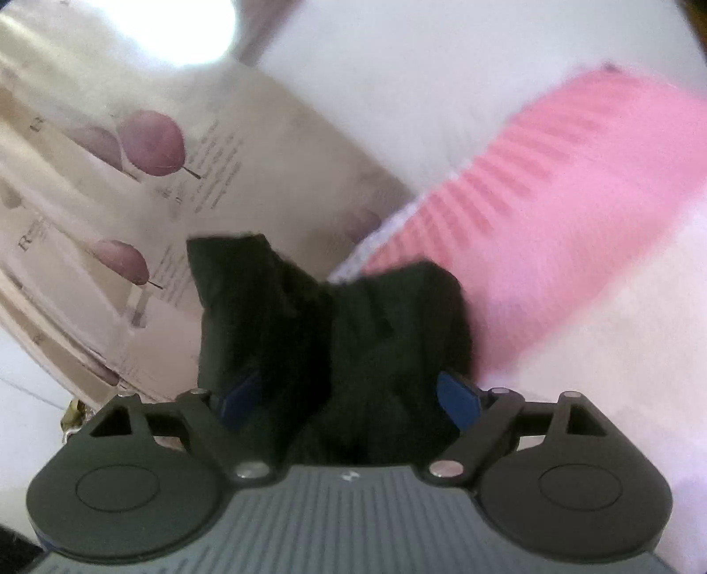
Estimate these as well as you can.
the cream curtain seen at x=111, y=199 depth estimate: 46.1 cm.
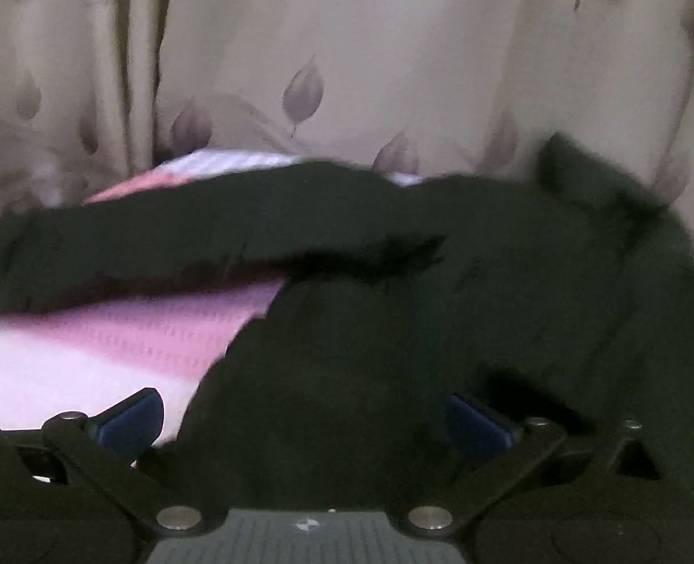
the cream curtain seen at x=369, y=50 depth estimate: 49.2 cm.
